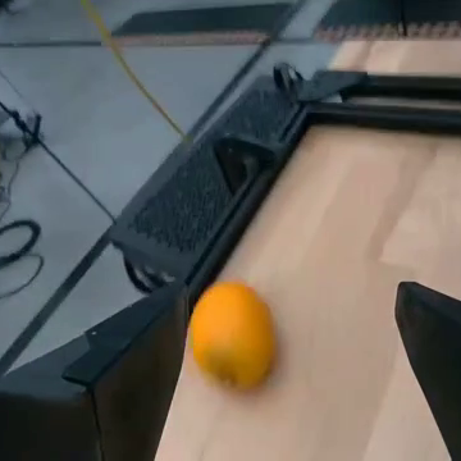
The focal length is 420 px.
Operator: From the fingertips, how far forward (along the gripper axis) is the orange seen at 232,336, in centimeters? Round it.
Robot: 13
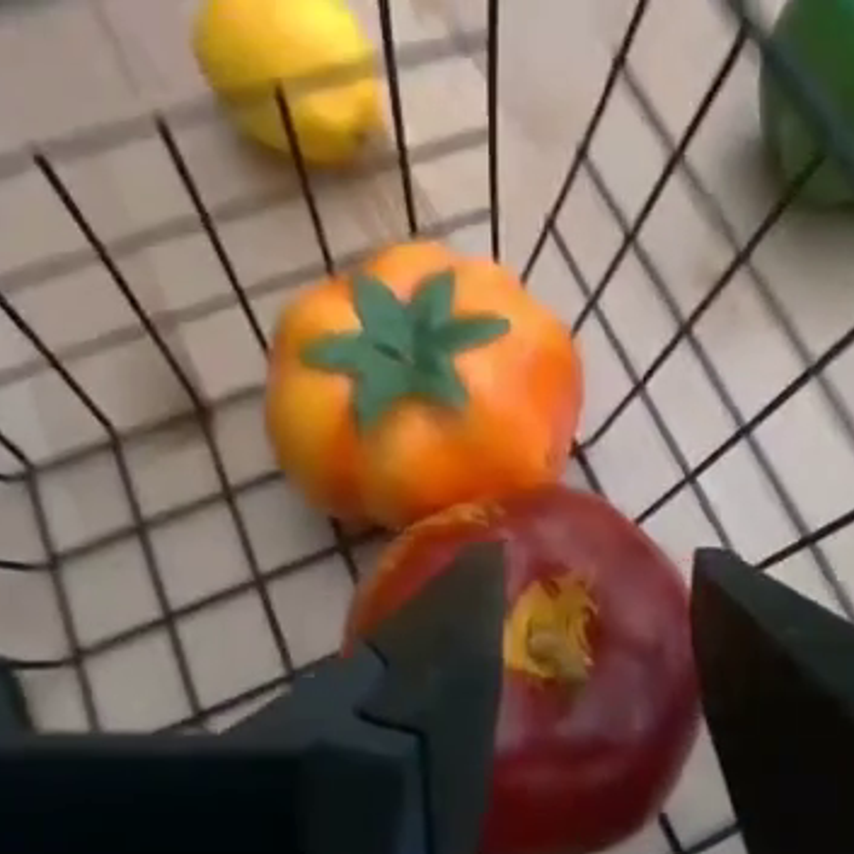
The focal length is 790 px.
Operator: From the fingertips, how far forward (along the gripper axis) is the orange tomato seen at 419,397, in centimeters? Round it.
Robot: 7
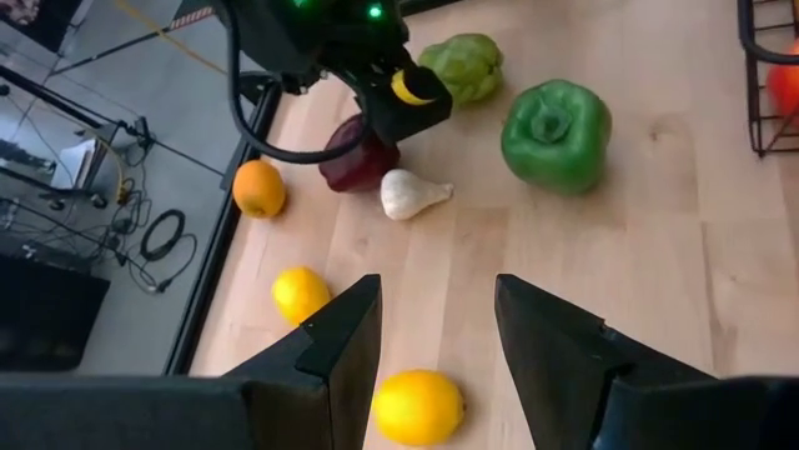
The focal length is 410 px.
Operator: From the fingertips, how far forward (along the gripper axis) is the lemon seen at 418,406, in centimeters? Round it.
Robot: 13
